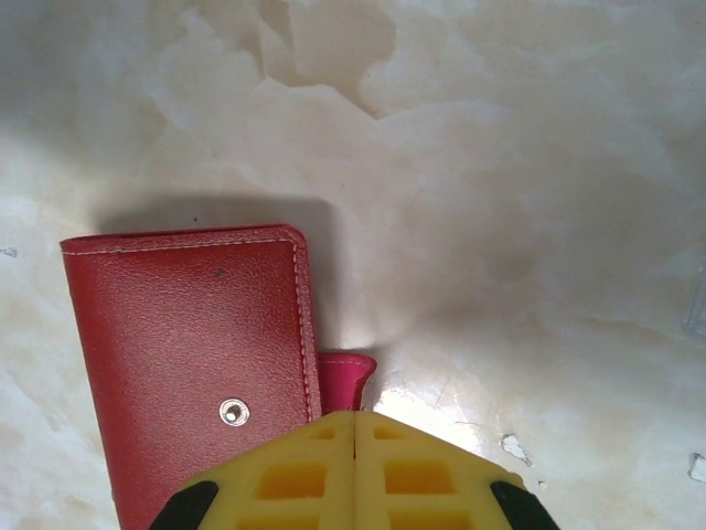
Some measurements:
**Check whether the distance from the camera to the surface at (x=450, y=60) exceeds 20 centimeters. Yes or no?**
no

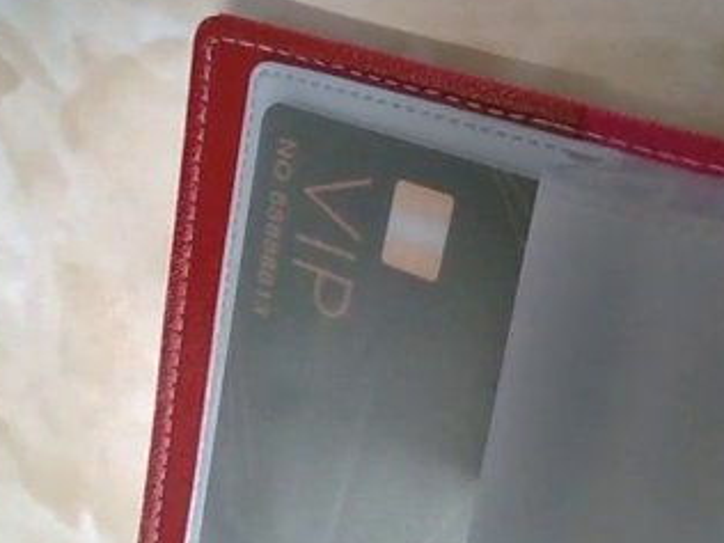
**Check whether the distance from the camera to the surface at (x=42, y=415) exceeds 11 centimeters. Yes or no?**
yes

